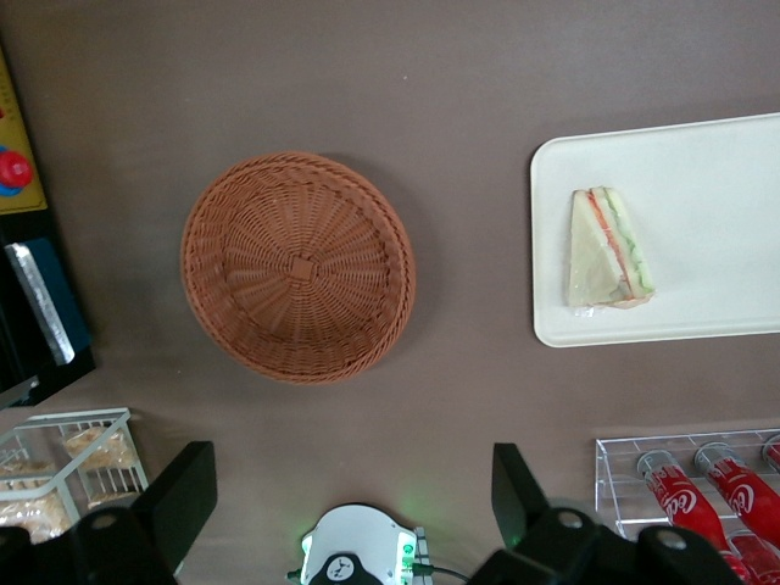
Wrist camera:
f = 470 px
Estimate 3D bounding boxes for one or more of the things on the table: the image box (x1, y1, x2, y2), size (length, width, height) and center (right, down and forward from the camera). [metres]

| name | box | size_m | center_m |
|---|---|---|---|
| round wicker basket | [182, 152, 416, 384] | [0.284, 0.283, 0.059] | [-0.112, -0.027, 0.604] |

